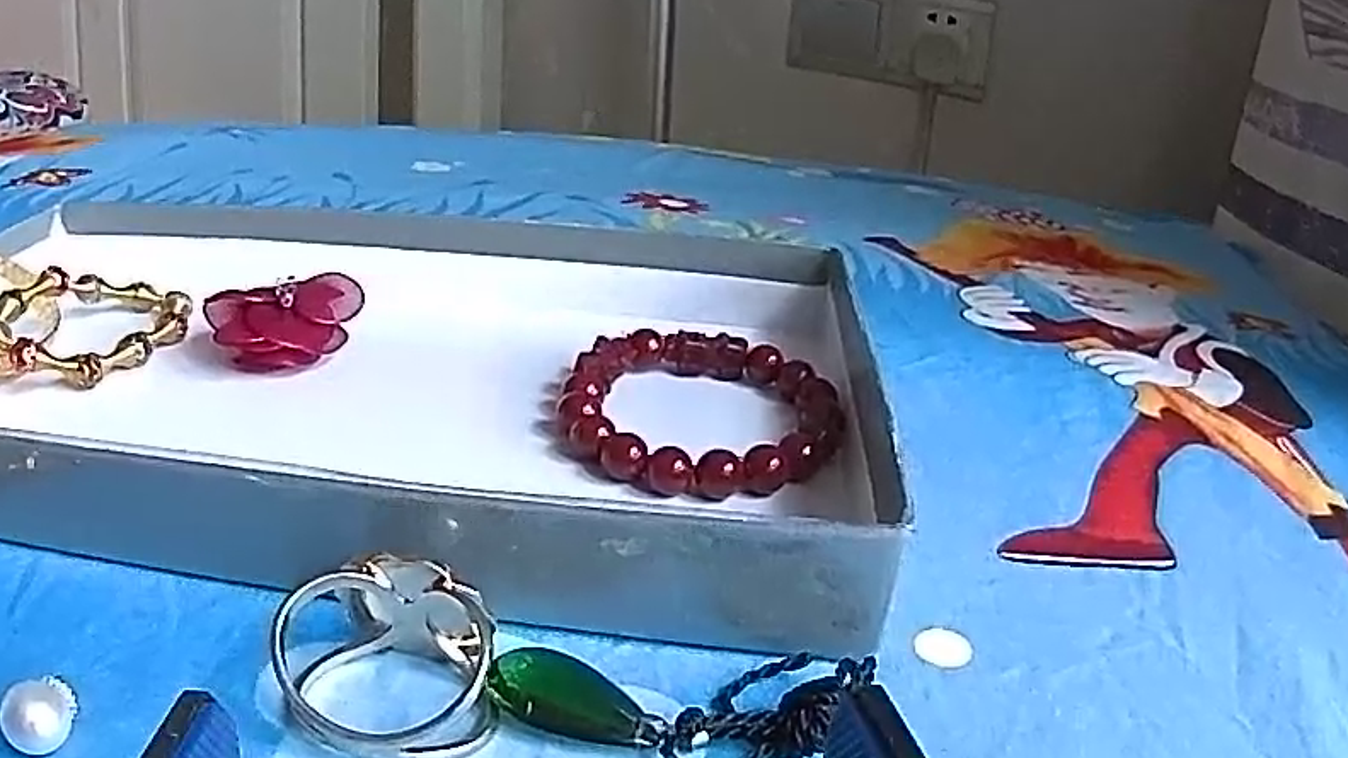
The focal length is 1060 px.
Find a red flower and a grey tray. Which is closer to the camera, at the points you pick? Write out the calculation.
Red flower: pixel (280, 317), depth ≈ 29.9 cm
Grey tray: pixel (357, 518), depth ≈ 20.2 cm
Comparison: 20.2 < 29.9
Answer: grey tray
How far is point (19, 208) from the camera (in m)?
0.47
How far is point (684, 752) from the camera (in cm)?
17.9
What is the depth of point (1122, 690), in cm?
19.1
